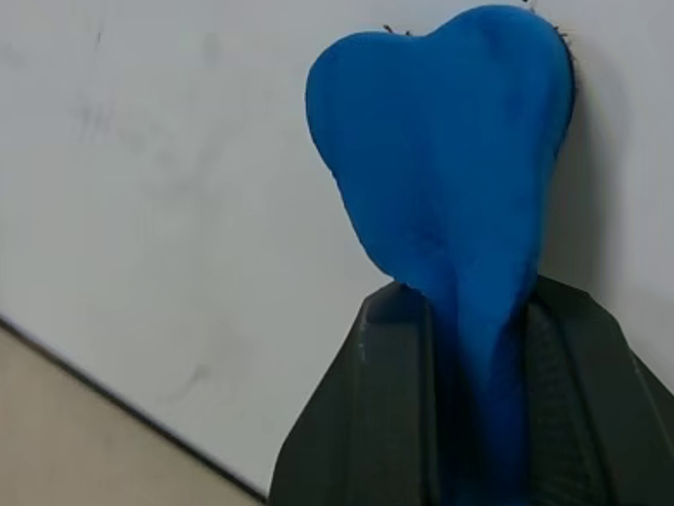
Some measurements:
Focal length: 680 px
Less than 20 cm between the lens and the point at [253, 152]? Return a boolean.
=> true
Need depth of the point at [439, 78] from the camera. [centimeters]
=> The depth is 8.8 cm.
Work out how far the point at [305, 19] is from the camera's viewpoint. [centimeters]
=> That's 10.8 cm.
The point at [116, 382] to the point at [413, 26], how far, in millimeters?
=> Around 129 mm, point to point.
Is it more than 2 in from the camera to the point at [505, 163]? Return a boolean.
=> true
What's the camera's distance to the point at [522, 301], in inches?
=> The point at [522, 301] sits about 3.3 in away.
